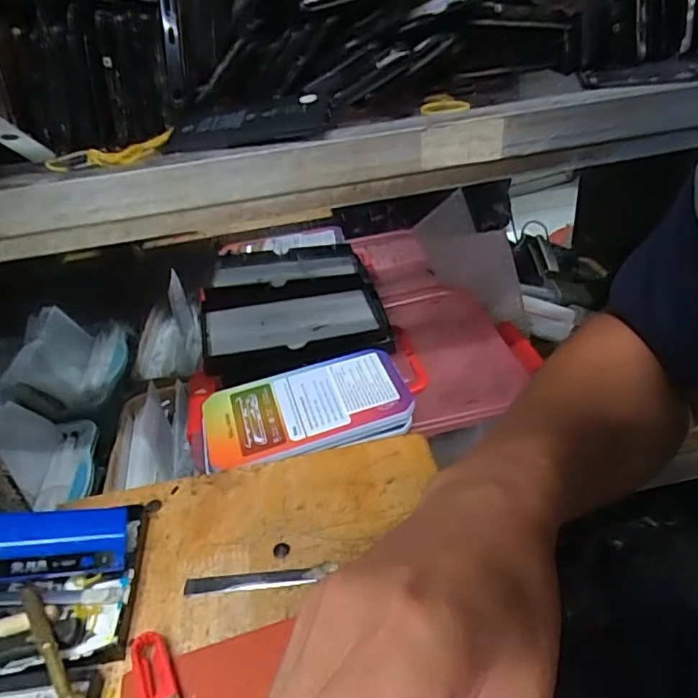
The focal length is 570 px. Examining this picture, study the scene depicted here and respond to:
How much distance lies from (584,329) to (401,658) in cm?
27.6

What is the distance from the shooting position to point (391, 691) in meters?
0.144

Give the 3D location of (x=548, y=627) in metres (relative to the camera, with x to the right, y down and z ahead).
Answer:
(0.064, 0.089, 0.183)

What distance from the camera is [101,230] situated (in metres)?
0.322

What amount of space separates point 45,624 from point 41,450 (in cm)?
33.4

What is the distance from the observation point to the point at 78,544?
13.60 inches

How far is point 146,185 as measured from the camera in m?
0.312

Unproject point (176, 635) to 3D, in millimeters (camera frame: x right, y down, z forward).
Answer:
(-100, 166, 331)

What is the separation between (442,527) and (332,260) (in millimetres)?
528

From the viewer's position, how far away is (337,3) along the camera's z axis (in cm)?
32.8

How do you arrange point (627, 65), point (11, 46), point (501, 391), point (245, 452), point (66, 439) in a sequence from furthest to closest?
point (66, 439), point (501, 391), point (245, 452), point (627, 65), point (11, 46)

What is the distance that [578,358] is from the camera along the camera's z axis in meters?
0.343

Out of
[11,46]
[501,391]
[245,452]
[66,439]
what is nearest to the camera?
[11,46]

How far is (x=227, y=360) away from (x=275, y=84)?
0.262 metres

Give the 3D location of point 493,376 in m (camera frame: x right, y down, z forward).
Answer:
(0.137, 0.026, 0.537)

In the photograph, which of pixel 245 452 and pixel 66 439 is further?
pixel 66 439

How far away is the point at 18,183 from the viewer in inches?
12.24

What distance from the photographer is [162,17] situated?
319mm

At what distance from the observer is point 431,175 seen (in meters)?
0.338

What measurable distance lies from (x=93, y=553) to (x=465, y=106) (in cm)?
35.6

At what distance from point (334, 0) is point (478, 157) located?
0.122m

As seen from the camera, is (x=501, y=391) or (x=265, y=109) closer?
(x=265, y=109)

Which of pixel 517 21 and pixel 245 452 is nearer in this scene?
pixel 517 21
